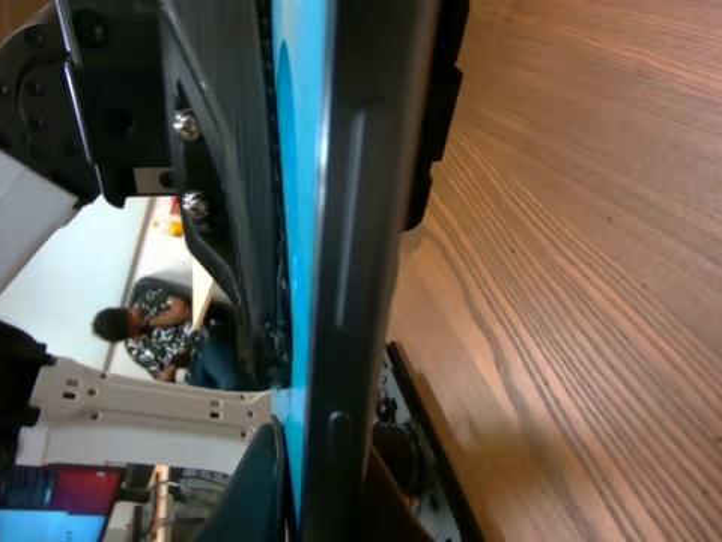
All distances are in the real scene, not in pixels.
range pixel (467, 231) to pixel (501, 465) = 23 cm
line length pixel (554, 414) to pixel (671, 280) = 13 cm
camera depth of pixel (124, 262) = 253 cm
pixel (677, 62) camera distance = 36 cm
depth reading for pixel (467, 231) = 52 cm
